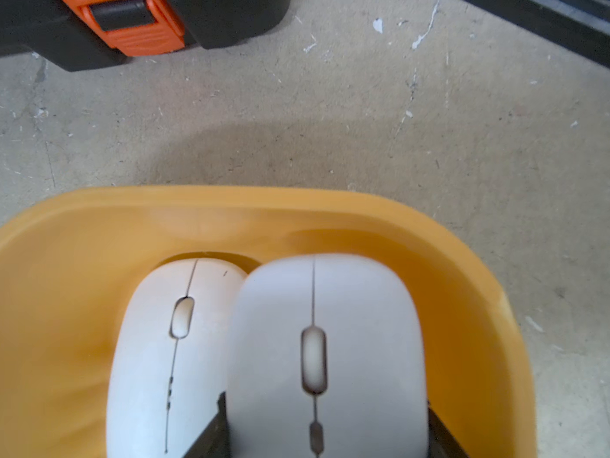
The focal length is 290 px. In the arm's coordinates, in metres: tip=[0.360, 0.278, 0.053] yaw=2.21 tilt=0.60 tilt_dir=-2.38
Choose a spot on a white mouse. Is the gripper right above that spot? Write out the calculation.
White mouse: at (327, 393)
Where the gripper would land: (322, 426)
Gap right in the picture ≈ 0.003 m
Gap up in the picture ≈ 0.016 m
Picture right, in the arm's axes = (cos(yaw), sin(yaw)) = (cos(2.21), sin(2.21)) = (-0.597, 0.803)
Picture up, in the arm's axes = (-sin(yaw), cos(yaw)) = (-0.803, -0.597)
Move = gap right × picture right + gap up × picture up = 0.003 × (-0.597, 0.803) + 0.016 × (-0.803, -0.597) = (-0.015, -0.007) m
New position = tip + move = (0.360, 0.278) + (-0.015, -0.007) = (0.345, 0.271) m
Length of the move = √((-0.015)² + (-0.007)²) = 0.017 m
Lined up (within 0.02 m)? 0.017 < 0.02, so yes
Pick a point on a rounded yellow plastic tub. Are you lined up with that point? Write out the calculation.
Rounded yellow plastic tub: at (7, 452)
Where the gripper would land: (322, 426)
Gap right in the picture ≈ -0.104 m
Gap up in the picture ≈ -0.010 m
Picture right, in the arm's axes = (cos(yaw), sin(yaw)) = (cos(2.21), sin(2.21)) = (-0.597, 0.803)
Picture up, in the arm's axes = (-sin(yaw), cos(yaw)) = (-0.803, -0.597)
Move = gap right × picture right + gap up × picture up = -0.104 × (-0.597, 0.803) + (-0.010) × (-0.803, -0.597) = (0.070, -0.078) m
New position = tip + move = (0.360, 0.278) + (0.070, -0.078) = (0.430, 0.200) m
Length of the move = √(0.070² + (-0.078)²) = 0.105 m
Lined up (within 0.02 m)? 0.105 ≥ 0.02, so no
